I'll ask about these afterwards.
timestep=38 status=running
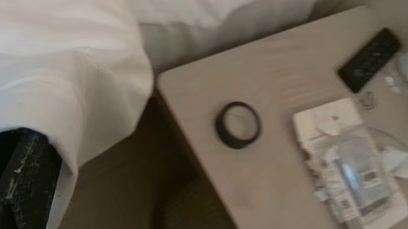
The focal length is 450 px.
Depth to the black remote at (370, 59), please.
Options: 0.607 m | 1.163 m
0.607 m
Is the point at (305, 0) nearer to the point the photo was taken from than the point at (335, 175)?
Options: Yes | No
No
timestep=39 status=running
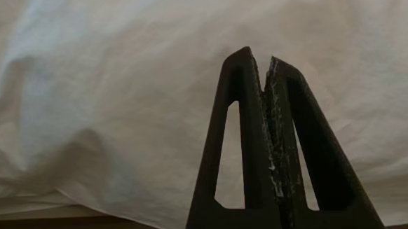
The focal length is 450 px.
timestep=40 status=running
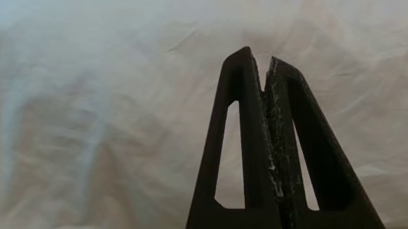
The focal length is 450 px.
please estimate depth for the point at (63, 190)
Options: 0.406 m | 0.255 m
0.406 m
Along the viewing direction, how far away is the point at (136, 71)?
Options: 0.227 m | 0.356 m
0.356 m
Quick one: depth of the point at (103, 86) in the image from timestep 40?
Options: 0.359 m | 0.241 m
0.359 m
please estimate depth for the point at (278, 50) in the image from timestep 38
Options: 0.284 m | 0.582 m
0.582 m
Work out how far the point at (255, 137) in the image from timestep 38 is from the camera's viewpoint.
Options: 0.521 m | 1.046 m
0.521 m
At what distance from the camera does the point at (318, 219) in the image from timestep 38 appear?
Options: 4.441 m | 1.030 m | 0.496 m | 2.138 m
0.496 m
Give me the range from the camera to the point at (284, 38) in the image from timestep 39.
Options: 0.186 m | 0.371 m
0.371 m
